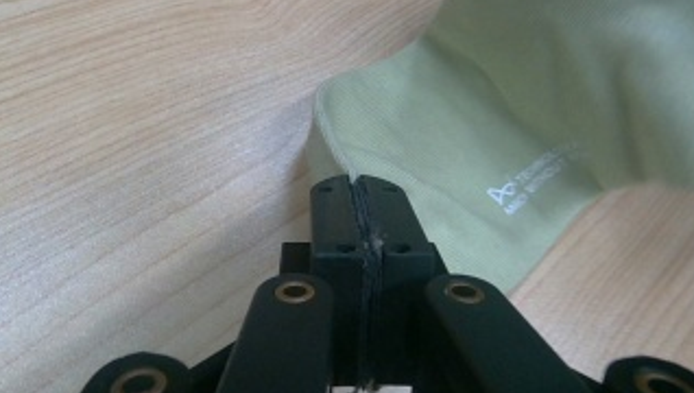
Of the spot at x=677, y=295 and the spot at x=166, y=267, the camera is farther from the spot at x=677, y=295.
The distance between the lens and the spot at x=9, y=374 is 9.6 cm.
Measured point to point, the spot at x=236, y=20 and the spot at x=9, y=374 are 11.9 cm apart.
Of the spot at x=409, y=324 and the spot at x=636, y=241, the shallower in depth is the spot at x=409, y=324.
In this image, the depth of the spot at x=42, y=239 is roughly 10.9 cm.
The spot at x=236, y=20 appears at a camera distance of 15.5 cm.
